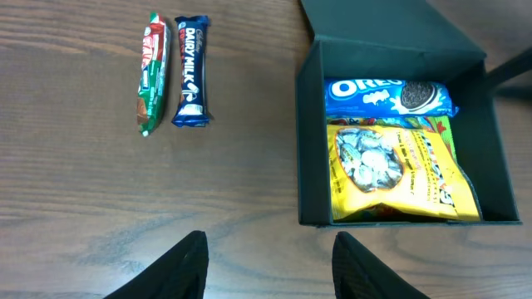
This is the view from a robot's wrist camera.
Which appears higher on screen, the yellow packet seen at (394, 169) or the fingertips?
The yellow packet seen at (394, 169).
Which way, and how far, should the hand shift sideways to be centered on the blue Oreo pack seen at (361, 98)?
10.6 centimeters to the right.
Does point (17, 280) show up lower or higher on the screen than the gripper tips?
Lower.
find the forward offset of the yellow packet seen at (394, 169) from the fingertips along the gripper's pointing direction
16.3 centimeters.
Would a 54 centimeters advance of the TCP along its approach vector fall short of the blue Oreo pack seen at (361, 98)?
No.
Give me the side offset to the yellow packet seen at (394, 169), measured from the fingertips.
12.7 centimeters to the right.
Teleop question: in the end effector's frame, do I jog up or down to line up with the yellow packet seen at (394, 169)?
Down.
